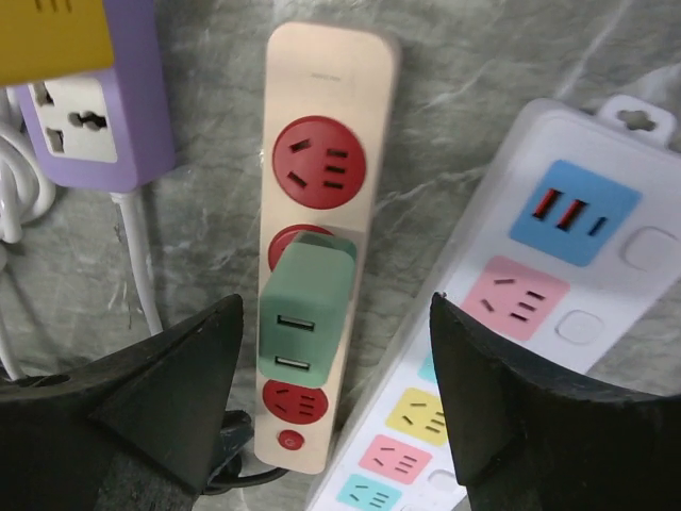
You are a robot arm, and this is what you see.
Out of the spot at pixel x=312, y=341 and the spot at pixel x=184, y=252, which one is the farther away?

the spot at pixel x=184, y=252

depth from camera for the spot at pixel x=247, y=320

24.8 cm

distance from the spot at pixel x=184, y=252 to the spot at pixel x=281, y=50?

13.2 cm

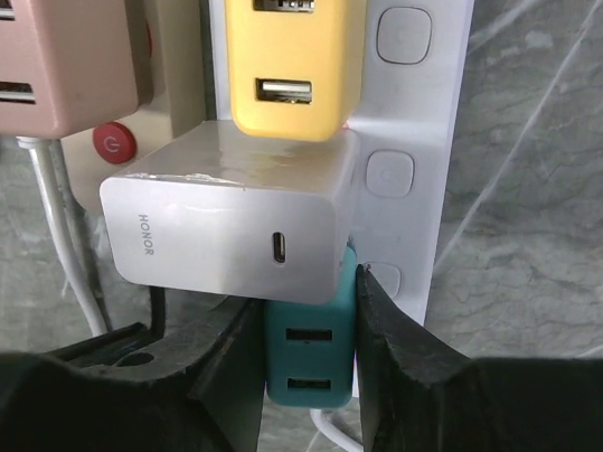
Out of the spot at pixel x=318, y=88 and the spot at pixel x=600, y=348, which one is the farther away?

the spot at pixel x=600, y=348

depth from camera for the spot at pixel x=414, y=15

12.4 cm

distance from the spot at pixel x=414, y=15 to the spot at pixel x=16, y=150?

18.6 cm

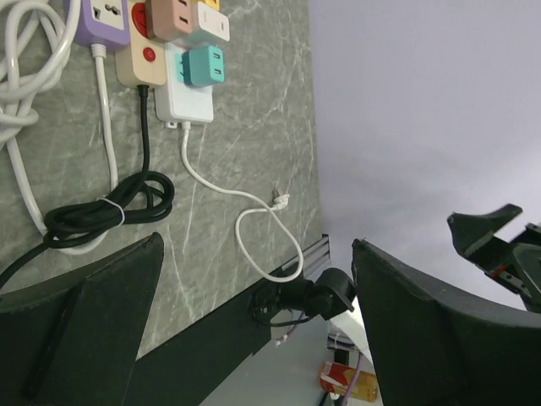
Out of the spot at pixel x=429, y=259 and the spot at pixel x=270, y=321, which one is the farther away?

the spot at pixel x=429, y=259

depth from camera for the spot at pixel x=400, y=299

9.4 cm

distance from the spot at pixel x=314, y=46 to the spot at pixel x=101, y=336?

88.4 cm

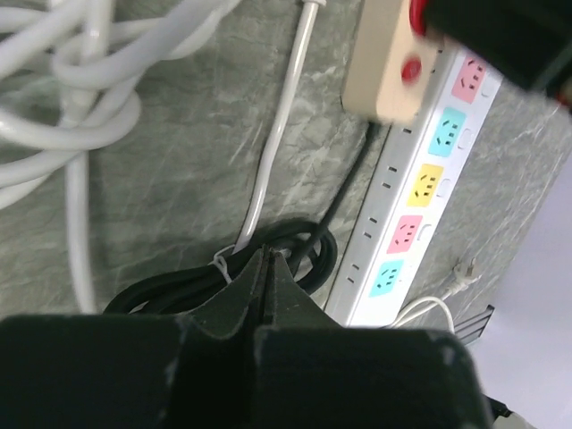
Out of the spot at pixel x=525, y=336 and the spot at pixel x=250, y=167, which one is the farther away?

the spot at pixel x=525, y=336

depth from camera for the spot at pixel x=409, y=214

27.5 cm

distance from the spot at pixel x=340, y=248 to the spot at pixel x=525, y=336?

57.4 cm

